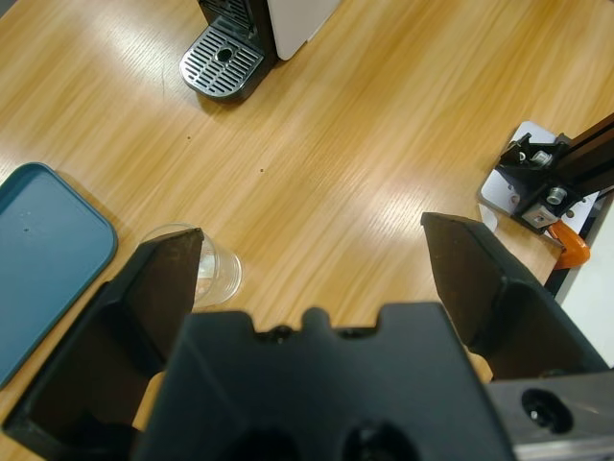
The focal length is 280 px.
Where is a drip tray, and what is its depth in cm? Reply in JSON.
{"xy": [218, 64], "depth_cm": 32.3}
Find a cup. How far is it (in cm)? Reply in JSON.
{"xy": [218, 279], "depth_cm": 27.0}
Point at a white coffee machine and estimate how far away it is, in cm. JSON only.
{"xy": [250, 34], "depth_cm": 30.6}
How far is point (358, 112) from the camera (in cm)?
33.5
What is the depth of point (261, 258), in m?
0.311
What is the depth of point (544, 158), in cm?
27.9
